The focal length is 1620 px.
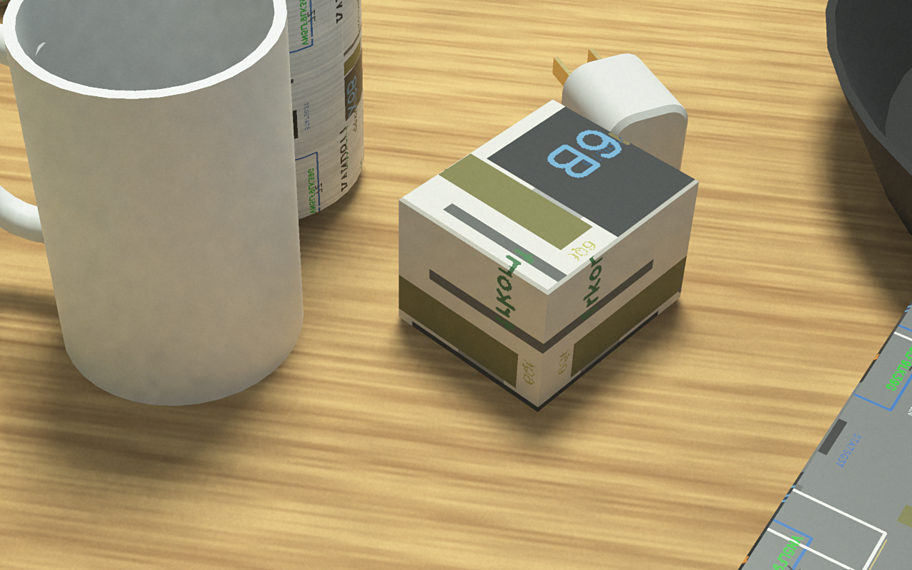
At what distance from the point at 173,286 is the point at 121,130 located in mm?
51

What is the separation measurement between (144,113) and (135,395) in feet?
0.32

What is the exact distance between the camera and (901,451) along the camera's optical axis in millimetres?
362

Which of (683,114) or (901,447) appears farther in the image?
(683,114)

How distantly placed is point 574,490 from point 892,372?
0.09 meters

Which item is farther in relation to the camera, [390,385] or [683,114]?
[683,114]

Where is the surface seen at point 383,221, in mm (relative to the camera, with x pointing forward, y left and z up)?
(504, 22, 20)

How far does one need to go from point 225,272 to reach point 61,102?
6.4cm

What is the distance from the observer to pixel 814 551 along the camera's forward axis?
1.119 ft

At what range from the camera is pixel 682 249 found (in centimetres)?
46.5

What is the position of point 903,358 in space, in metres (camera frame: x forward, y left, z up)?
(0.383, -0.106, -0.017)

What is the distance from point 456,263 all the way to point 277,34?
0.270 feet

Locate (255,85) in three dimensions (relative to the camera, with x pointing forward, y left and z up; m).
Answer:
(0.390, 0.048, 0.048)

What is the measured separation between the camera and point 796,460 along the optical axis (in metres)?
0.44

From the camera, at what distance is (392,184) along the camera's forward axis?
1.697 feet

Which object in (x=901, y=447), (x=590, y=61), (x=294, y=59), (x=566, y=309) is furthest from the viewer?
(x=590, y=61)

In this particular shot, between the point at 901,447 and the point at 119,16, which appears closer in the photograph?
the point at 901,447

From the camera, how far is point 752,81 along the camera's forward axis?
0.56 meters

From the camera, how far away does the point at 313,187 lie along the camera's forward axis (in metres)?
0.49

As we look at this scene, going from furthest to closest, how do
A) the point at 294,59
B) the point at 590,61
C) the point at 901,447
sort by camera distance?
the point at 590,61, the point at 294,59, the point at 901,447

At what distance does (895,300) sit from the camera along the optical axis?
484mm

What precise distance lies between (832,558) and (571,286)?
11.2 centimetres

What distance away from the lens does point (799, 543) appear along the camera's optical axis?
342 millimetres
